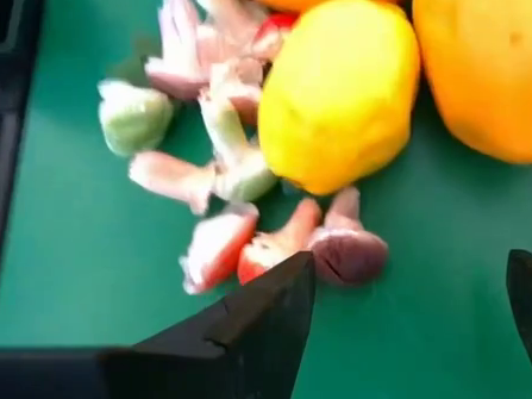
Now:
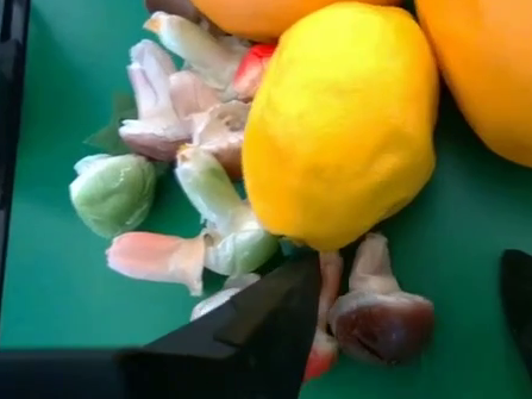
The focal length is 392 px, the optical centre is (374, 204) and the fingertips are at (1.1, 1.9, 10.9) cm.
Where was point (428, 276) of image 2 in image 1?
[390, 225]
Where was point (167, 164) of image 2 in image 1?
[181, 102]
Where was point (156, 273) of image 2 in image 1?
[170, 190]
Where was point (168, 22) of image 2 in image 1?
out of view
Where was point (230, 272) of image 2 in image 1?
[232, 198]
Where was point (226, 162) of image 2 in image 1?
[239, 108]
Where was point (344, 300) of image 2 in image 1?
[320, 231]
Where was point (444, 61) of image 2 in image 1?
[426, 57]
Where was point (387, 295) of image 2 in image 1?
[354, 231]
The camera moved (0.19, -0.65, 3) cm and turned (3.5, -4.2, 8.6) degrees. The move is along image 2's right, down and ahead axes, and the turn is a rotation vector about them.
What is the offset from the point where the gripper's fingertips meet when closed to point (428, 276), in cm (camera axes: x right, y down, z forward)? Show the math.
Match in image 1: (390, 225)
Lens distortion: small
With the camera's turn undone = (390, 225) rotated by (-3.5, 4.2, -8.6) degrees = (424, 244)
Shift in y = 244 - 276 = -32 px
Pixels from centre = 244 - 204 = 40 px
Depth = (focal length × move down - pixels from centre × move ahead) / shift = (392 × (-0.65) - 40 × 3) / (-32) = (-254.8 - 120) / (-32) = -374.8 / (-32) = 11.7 cm
Right of the camera = (x - centre x) × depth / focal length = (428 - 374) × 11.7 / 392 = 1.6 cm
Down from the camera = (y - centre y) × depth / focal length = (276 - 204) × 11.7 / 392 = 2.1 cm
From the fingertips = (right, down, depth) - fingertips = (1.6, 2.1, 11.7) - (1.1, 1.9, 10.9) = (0.5, 0.2, 0.8) cm
Would closing now pinch that exact spot? maybe
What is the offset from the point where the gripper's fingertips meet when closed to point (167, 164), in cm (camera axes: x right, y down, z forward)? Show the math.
Match in image 1: (181, 102)
Lens distortion: small
With the camera's turn undone = (181, 102) rotated by (-3.5, 4.2, -8.6) degrees = (207, 156)
Shift in x = 207 - 167 = 40 px
Pixels from centre = 207 - 374 = -167 px
Depth = (focal length × move right - pixels from centre × move ahead) / shift = (392 × 0.19 - (-167) × 3) / 40 = (74.48 - (-501)) / 40 = 575.48 / 40 = 14.4 cm
Right of the camera = (x - centre x) × depth / focal length = (167 - 374) × 14.4 / 392 = -7.6 cm
Down from the camera = (y - centre y) × depth / focal length = (164 - 204) × 14.4 / 392 = -1.5 cm
From the fingertips = (right, down, depth) - fingertips = (-7.6, -1.5, 14.4) - (1.1, 1.9, 10.9) = (-8.7, -3.4, 3.5) cm
Would closing now pinch that exact spot? no
